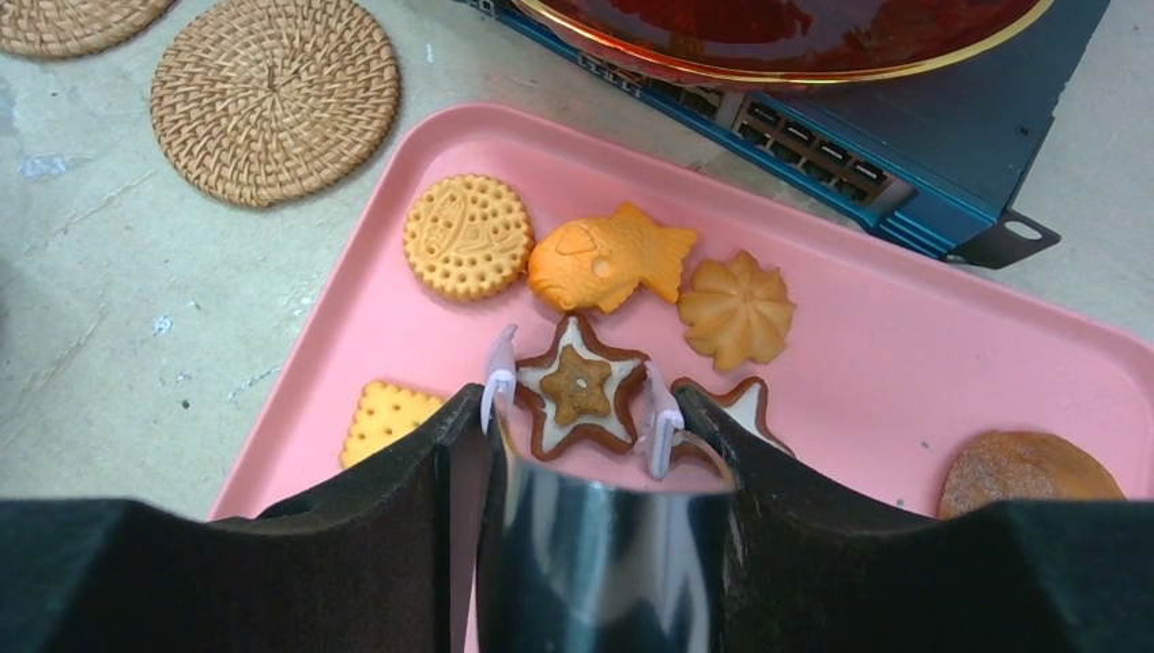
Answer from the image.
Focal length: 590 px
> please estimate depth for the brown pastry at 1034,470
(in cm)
19.0 cm, roughly.
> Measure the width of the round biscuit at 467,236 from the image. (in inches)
Best guess: 1.8 in.
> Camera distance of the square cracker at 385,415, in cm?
The depth is 20.4 cm.
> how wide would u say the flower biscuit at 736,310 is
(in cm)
roughly 3.9 cm
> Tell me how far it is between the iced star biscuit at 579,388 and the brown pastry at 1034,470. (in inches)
Estimated: 5.9 in.
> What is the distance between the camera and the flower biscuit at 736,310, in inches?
The camera is 8.4 in from the flower biscuit at 736,310.
